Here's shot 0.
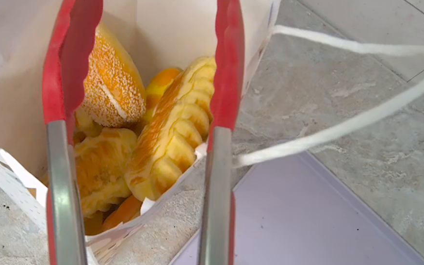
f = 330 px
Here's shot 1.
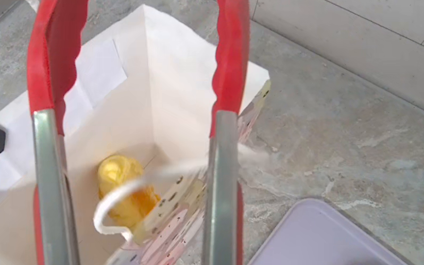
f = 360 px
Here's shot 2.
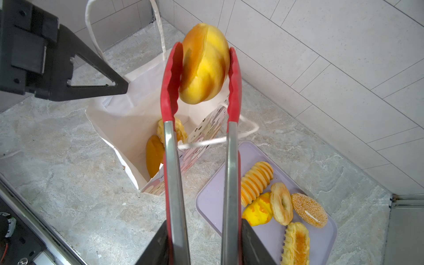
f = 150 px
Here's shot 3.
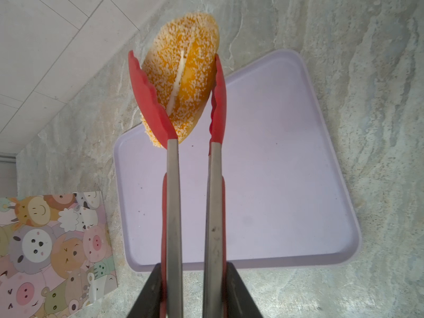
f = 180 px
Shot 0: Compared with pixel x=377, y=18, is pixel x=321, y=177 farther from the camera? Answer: Nope
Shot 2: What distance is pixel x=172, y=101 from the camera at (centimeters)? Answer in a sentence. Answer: In camera coordinates, pixel x=172, y=101 has a depth of 11.1cm.
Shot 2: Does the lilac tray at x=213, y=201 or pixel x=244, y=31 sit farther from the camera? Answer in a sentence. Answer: Ranking the lilac tray at x=213, y=201 and pixel x=244, y=31 by depth, the farther comes out as pixel x=244, y=31.
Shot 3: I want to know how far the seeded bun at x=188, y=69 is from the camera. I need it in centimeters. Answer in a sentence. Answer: The estimated depth of the seeded bun at x=188, y=69 from the camera is 13.9cm.
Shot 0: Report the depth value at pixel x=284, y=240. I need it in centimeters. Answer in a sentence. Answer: From the lens, pixel x=284, y=240 is about 44.0cm away.
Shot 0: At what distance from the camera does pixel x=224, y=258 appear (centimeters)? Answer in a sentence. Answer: The range from the camera to pixel x=224, y=258 is 9.0cm.
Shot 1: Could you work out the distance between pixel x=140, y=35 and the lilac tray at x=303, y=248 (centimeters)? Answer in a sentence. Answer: The direct distance between pixel x=140, y=35 and the lilac tray at x=303, y=248 works out to 33.1cm.
